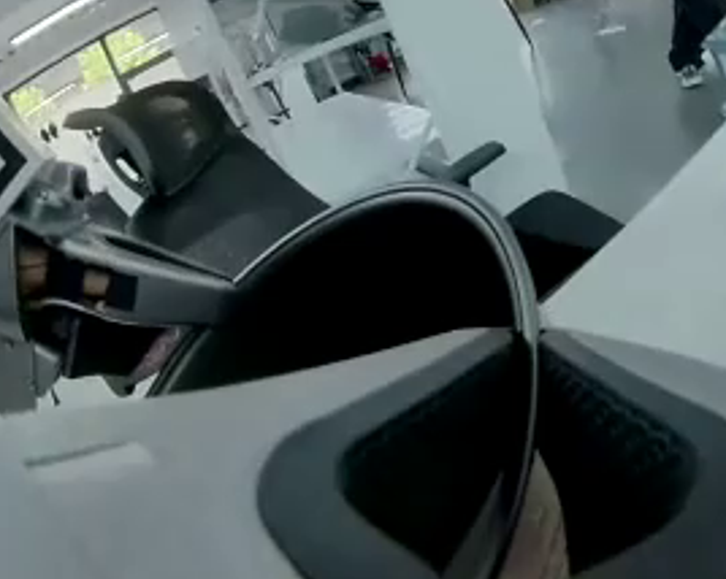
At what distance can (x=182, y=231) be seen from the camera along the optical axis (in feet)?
1.706

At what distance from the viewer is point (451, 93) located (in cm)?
95.5

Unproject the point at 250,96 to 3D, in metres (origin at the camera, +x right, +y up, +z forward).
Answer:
(-0.341, 0.503, 1.103)

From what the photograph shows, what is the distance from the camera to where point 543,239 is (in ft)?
2.882

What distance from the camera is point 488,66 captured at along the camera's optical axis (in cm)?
91.2

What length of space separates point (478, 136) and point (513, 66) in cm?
22.0

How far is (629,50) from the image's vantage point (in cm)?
194.3

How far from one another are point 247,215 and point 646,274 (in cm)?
55.2

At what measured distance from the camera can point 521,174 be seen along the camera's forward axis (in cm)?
107.4

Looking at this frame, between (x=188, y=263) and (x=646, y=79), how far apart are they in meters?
2.321

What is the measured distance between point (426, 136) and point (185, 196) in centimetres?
96.9

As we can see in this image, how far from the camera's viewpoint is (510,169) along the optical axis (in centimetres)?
106.2

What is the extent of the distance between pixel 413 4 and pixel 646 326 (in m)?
0.922

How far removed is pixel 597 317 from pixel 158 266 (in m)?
0.293

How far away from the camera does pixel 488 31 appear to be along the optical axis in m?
0.862

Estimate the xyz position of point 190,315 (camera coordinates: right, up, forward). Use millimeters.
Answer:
(-92, -17, 240)

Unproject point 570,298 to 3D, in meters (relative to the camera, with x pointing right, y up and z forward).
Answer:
(0.167, -0.017, 0.321)

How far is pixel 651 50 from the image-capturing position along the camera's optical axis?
1778 mm
